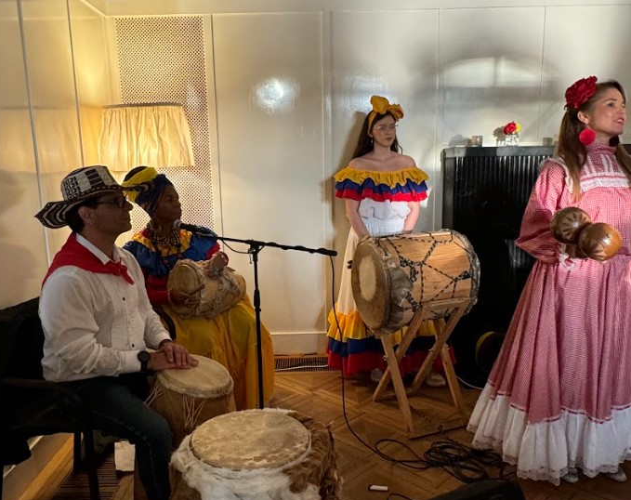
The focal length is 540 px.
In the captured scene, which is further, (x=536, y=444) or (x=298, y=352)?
(x=298, y=352)

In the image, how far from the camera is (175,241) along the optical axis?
105 inches

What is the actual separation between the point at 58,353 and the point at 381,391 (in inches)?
72.5

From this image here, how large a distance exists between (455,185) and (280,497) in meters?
2.51

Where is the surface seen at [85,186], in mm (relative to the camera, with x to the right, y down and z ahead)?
(-804, -222, 1902)

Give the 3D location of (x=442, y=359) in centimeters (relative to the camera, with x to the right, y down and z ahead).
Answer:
(67, 58, 287)

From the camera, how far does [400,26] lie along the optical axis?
3.47 meters

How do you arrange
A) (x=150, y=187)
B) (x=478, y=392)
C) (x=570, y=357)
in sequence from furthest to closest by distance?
(x=478, y=392), (x=150, y=187), (x=570, y=357)

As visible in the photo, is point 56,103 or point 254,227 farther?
point 254,227

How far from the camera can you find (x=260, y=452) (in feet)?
4.48

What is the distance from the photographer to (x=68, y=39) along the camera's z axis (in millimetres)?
2829

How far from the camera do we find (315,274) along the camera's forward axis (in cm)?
373

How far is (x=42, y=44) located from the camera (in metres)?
2.53

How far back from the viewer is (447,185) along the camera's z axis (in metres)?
3.51

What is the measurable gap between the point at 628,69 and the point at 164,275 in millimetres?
3143

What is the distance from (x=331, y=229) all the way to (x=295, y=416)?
7.20 feet

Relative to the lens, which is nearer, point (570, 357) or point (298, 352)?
point (570, 357)

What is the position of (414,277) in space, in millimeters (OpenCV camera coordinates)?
(428, 121, 2366)

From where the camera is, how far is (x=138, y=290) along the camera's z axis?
2.11 metres

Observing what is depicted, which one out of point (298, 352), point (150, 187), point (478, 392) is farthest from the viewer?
point (298, 352)

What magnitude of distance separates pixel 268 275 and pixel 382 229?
0.96 meters

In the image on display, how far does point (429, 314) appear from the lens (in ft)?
8.25

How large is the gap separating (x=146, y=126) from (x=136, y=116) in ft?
0.26
